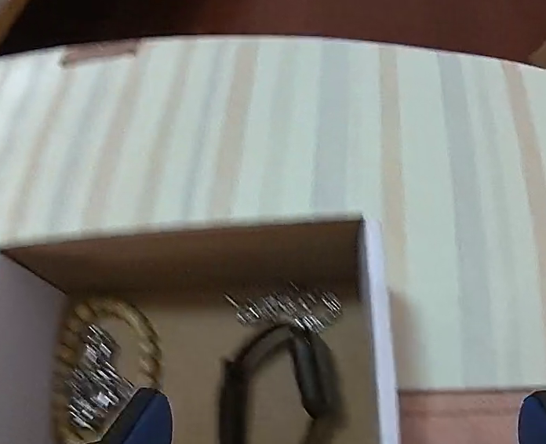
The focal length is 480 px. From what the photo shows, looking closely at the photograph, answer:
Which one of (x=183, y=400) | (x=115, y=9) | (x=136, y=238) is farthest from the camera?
(x=115, y=9)

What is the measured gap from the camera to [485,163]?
0.864 feet

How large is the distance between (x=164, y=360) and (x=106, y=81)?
0.711 feet

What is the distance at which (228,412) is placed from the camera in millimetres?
211

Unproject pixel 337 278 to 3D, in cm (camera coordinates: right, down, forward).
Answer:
(3.2, 2.7, 23.5)

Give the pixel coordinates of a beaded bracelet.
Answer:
[148, 335]

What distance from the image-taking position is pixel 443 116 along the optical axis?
282 millimetres

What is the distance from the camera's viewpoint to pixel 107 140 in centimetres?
31.5

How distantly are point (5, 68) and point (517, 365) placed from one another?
459mm

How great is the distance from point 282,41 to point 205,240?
190mm

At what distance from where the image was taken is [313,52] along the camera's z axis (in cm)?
32.1

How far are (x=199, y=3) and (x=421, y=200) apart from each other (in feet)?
3.248

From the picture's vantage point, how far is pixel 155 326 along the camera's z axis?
0.814 ft

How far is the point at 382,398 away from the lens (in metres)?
0.150

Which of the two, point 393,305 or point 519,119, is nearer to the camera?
point 393,305

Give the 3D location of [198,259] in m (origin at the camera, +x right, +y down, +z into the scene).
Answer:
(-0.034, 0.016, 0.216)

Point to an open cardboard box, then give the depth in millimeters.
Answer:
(384, 358), 156 millimeters

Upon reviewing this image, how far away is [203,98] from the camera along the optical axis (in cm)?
31.6

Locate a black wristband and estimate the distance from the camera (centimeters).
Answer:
(282, 405), 22.0 centimeters

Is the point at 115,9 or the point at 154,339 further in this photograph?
the point at 115,9
